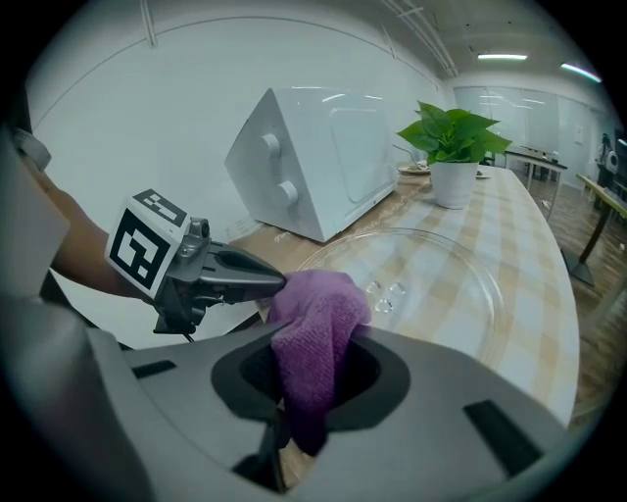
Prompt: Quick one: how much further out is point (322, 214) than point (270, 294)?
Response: Around 5.4 cm

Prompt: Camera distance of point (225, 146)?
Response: Around 62.6 cm

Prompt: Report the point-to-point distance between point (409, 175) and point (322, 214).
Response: Around 50.0 cm

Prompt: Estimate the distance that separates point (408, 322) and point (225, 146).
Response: Around 97.1 cm

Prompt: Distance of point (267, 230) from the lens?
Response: Around 42.0 cm

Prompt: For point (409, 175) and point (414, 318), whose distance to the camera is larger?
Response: Point (409, 175)

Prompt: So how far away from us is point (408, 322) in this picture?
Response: Around 11.8 cm

